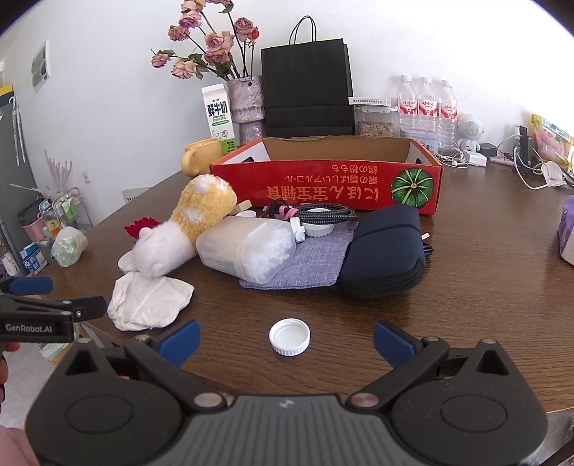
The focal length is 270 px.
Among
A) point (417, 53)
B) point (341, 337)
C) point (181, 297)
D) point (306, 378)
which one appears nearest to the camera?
point (306, 378)

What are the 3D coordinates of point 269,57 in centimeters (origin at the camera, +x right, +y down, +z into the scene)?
(-5.2, -58.3, 60.8)

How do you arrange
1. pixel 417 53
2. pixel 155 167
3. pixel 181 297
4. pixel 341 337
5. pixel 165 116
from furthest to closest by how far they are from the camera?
pixel 155 167
pixel 165 116
pixel 417 53
pixel 181 297
pixel 341 337

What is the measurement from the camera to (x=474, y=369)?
0.061 m

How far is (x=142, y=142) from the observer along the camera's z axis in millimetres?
1032

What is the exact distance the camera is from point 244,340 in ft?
0.662

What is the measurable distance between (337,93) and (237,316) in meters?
0.653

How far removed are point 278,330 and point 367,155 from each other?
442mm

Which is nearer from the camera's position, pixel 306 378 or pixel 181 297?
pixel 306 378

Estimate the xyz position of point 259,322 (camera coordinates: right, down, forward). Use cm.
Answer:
(-2.3, 5.2, 21.6)

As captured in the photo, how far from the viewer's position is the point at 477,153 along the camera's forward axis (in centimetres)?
55.3

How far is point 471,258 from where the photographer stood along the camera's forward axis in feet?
0.813

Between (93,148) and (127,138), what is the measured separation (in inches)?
14.24

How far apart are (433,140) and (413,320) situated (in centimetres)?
60.4

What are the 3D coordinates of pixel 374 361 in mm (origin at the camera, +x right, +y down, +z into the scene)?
(61, 72, 172)

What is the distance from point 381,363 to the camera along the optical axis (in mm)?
170

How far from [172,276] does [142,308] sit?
0.203 ft

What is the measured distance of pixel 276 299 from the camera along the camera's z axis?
23.7 cm

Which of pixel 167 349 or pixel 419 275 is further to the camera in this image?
pixel 419 275

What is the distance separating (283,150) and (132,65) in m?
0.963

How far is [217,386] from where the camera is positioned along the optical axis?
0.170 metres

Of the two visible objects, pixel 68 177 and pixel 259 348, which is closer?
pixel 259 348

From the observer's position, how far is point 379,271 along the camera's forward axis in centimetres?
19.4
